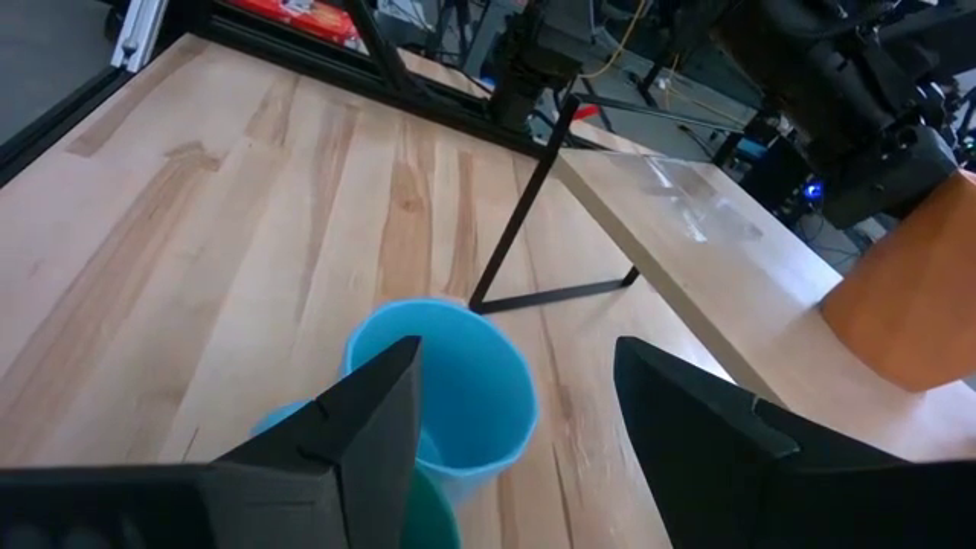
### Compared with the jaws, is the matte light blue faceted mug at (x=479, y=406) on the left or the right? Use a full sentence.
The matte light blue faceted mug at (x=479, y=406) is positioned to the gripper's left.

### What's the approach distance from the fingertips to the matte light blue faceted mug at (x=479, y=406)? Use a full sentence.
For the fingertips to be even with the matte light blue faceted mug at (x=479, y=406), the arm must advance 11.4 centimeters.

